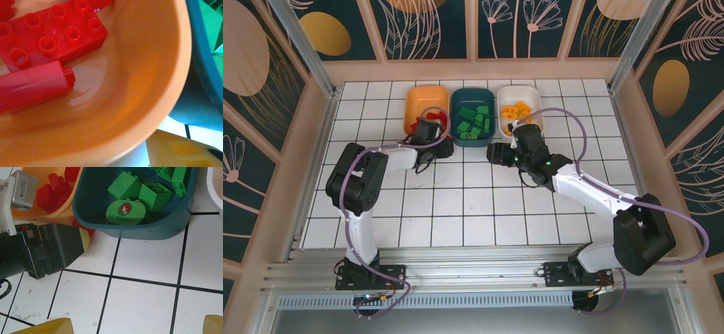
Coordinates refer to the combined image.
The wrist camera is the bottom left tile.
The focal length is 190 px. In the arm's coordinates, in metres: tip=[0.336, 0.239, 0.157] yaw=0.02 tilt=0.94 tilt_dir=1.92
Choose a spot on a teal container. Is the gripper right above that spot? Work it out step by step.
Teal container: at (138, 227)
Spot straight below the gripper: (189, 332)
Offset right in the image ≈ -0.029 m
Offset up in the image ≈ 0.106 m
Image right, in the arm's axes = (cos(yaw), sin(yaw)) = (cos(0.02), sin(0.02)) = (1.000, 0.020)
Image up, in the arm's axes = (-sin(yaw), cos(yaw)) = (-0.020, 1.000)
Move = offset right · image right + offset up · image up = -0.029 · (1.000, 0.020) + 0.106 · (-0.020, 1.000) = (-0.031, 0.105) m
Goal = tip + move = (0.336, 0.239) + (-0.031, 0.105) = (0.305, 0.344) m
Length of the move = √((-0.031)² + 0.105²) = 0.109 m
Lined up (within 0.02 m)? 0.109 ≥ 0.02, so no
